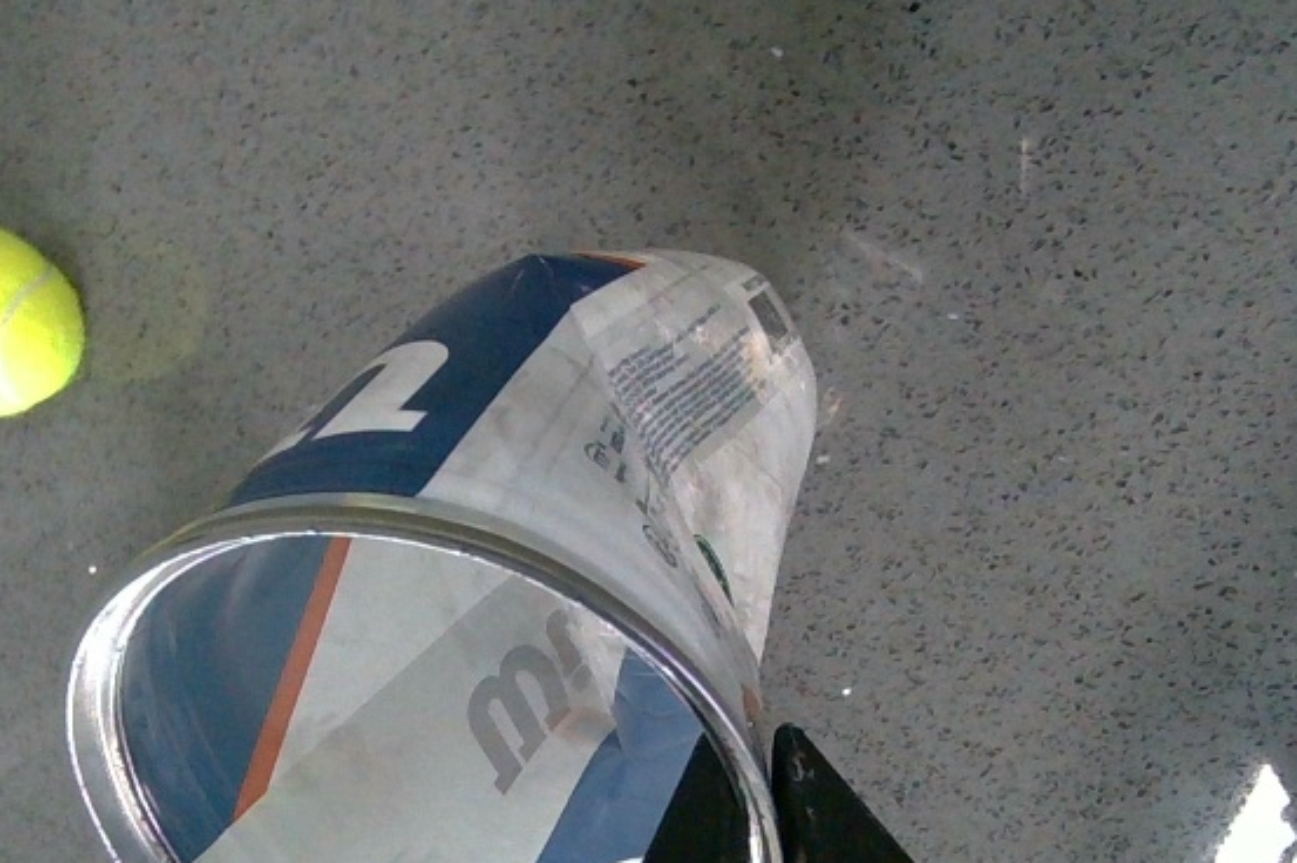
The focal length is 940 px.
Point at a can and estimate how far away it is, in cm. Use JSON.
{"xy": [390, 711], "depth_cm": 13.3}
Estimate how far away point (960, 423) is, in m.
0.275
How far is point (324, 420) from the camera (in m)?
0.101
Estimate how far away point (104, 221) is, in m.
0.348
